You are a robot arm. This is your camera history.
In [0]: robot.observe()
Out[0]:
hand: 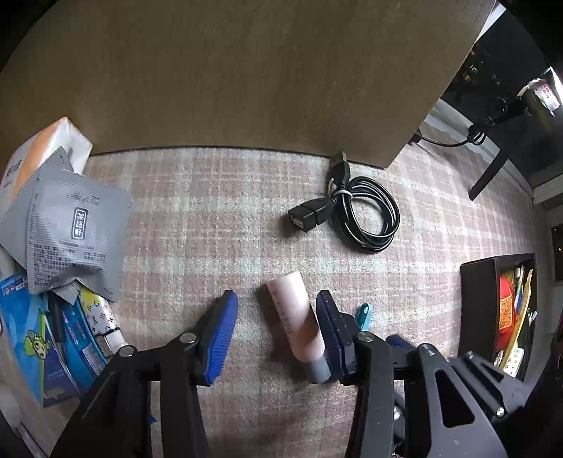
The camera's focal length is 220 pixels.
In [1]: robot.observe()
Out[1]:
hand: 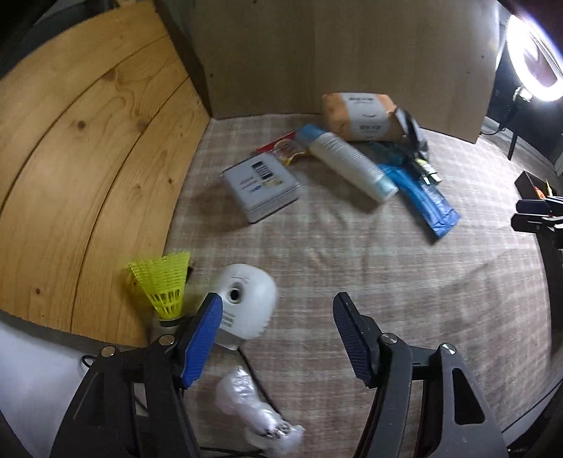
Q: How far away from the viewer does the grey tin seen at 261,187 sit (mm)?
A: 207
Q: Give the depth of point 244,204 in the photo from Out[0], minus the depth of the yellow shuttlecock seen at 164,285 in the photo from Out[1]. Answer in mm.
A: -27
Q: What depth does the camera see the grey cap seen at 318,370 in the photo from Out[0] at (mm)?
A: 107
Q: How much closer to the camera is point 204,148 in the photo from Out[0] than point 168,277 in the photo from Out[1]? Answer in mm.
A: 29
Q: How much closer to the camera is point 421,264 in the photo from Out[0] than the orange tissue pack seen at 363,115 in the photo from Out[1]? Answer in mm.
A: 66
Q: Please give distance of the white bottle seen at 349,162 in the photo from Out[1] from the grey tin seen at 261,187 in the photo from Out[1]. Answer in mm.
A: 98
